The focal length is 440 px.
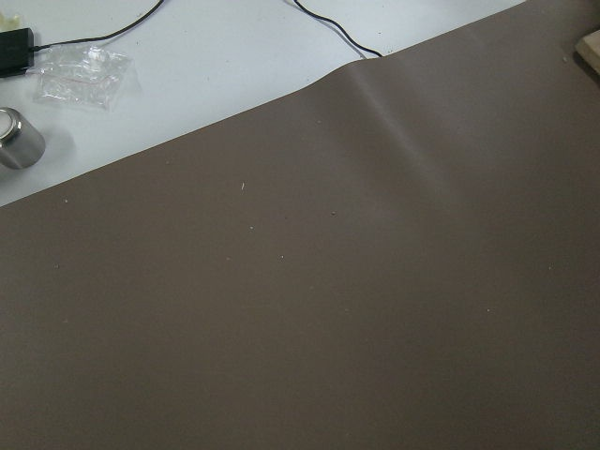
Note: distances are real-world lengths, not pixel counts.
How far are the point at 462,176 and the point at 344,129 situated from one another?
0.412 ft

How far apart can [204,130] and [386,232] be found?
0.209 meters

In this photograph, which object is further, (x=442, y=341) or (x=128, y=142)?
(x=128, y=142)

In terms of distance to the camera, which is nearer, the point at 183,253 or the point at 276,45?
the point at 183,253

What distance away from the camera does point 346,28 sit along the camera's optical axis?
2.050 feet

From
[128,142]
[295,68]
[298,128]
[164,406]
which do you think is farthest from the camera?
[295,68]

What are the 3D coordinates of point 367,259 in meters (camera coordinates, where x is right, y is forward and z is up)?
(0.061, 0.393, -0.029)

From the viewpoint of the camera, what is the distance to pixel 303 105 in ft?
1.496

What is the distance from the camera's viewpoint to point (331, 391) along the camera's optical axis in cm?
35.1

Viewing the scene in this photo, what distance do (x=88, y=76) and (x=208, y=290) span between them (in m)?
0.377

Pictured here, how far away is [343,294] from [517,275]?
157mm

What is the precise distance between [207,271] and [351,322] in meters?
0.133

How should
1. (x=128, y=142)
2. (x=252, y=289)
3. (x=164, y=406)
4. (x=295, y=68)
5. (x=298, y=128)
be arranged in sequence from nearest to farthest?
(x=164, y=406) < (x=252, y=289) < (x=298, y=128) < (x=128, y=142) < (x=295, y=68)

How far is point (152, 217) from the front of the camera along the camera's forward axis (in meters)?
0.406

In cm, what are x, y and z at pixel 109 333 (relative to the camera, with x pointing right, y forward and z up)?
(-16.0, 36.6, -8.9)

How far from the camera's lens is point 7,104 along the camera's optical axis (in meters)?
0.557

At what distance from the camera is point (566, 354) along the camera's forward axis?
0.365 meters

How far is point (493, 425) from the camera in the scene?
343mm

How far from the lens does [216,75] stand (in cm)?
57.8

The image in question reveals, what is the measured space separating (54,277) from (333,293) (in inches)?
9.65

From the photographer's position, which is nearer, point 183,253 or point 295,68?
point 183,253

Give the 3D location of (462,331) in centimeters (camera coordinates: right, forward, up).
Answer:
(13.8, 37.1, -8.8)

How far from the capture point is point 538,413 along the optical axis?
1.137 ft
